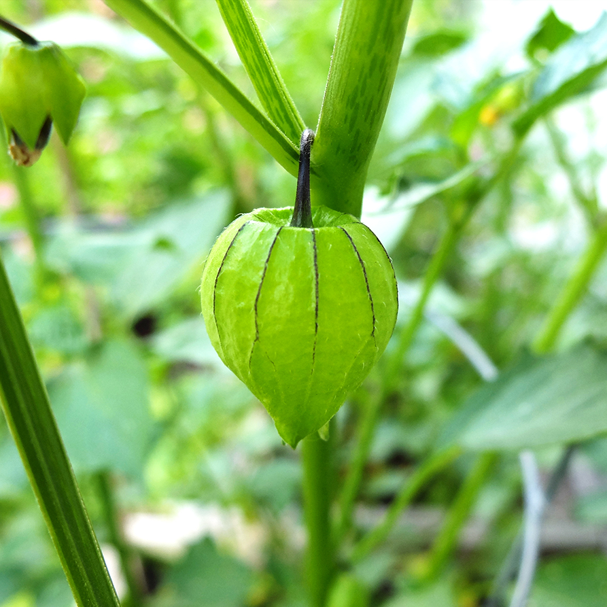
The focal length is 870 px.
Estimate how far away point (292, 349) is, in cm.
12.7
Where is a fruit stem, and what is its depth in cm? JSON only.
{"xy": [304, 183], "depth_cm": 12.6}
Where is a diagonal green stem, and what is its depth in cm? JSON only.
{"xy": [404, 499], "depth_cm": 21.7}
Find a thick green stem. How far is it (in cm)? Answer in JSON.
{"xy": [389, 380], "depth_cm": 21.1}
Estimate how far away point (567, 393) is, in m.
0.196
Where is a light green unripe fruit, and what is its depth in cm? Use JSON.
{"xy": [298, 311], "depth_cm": 12.6}
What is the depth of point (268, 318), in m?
0.127
